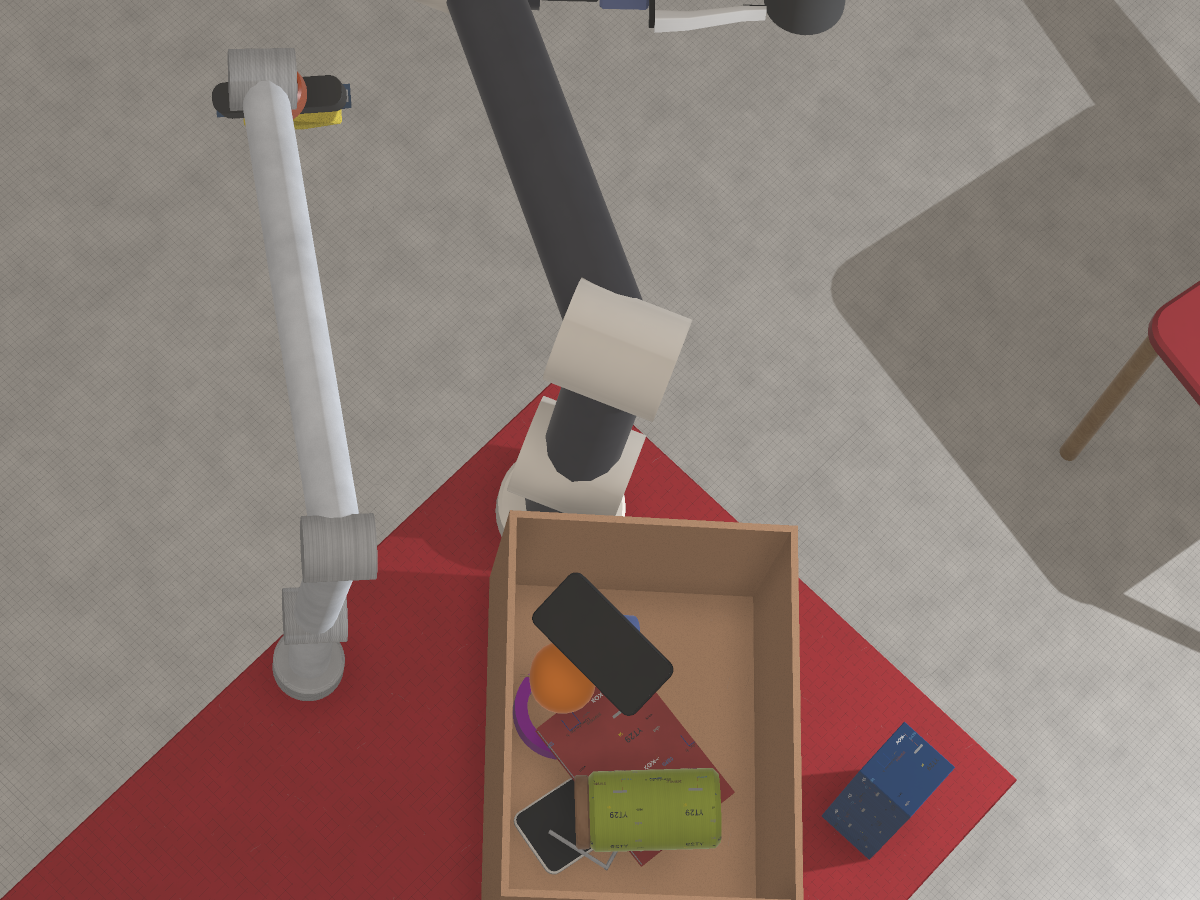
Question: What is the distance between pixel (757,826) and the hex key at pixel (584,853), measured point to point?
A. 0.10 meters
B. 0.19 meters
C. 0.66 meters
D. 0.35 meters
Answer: B

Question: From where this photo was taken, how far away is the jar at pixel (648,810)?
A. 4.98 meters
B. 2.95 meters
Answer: B

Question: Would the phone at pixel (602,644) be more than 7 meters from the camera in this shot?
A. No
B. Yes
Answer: A

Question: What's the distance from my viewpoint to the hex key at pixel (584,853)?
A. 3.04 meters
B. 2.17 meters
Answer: A

